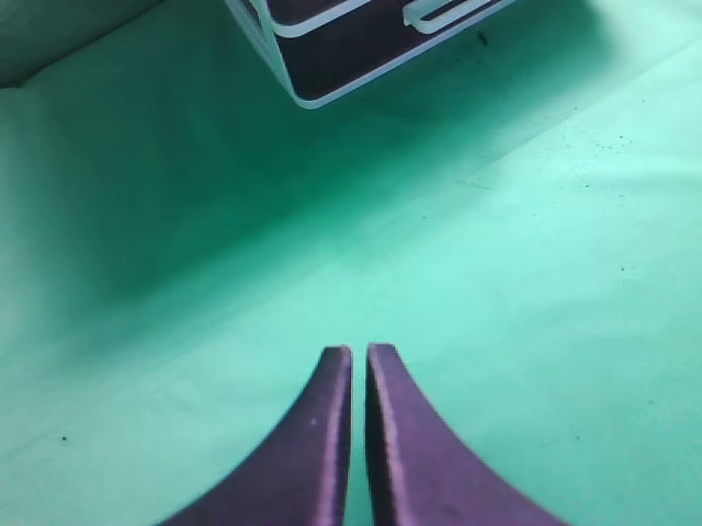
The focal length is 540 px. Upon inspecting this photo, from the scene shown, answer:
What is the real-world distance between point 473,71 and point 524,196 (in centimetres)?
15.1

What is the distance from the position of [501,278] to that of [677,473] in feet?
0.588

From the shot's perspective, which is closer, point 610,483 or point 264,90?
point 610,483

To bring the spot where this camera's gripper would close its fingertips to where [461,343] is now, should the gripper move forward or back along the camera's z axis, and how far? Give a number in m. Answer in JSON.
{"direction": "forward", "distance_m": 0.308}

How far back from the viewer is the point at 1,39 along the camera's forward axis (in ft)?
1.868

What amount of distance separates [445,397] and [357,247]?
147 mm

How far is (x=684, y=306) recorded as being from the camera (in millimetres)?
421

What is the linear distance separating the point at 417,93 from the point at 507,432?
327 mm

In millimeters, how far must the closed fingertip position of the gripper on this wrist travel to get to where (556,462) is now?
325

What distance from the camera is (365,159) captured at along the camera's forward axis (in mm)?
514

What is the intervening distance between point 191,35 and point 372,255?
1.122 feet

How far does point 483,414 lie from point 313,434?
0.354m

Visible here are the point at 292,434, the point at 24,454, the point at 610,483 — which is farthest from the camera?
the point at 24,454

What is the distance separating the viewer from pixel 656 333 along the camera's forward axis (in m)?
0.415

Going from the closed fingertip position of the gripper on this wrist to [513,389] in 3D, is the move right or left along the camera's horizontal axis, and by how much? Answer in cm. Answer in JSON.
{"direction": "right", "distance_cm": 12.1}

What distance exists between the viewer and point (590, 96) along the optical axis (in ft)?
1.693

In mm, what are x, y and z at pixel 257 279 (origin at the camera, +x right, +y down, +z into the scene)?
(-82, 30, 472)

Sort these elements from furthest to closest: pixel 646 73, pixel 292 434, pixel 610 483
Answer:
pixel 646 73
pixel 610 483
pixel 292 434

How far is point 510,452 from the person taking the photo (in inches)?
15.42

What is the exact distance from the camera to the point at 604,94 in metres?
0.515

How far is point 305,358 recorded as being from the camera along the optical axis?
0.438 m

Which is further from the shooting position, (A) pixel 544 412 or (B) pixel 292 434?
(A) pixel 544 412

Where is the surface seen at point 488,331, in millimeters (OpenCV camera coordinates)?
(110, 69, 431)

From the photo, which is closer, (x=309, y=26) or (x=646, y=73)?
(x=309, y=26)

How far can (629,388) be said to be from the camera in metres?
0.400

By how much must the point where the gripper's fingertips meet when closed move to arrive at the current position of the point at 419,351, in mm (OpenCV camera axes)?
(52, 53, 310)

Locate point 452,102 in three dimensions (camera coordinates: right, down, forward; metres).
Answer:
(0.100, -0.140, 0.532)
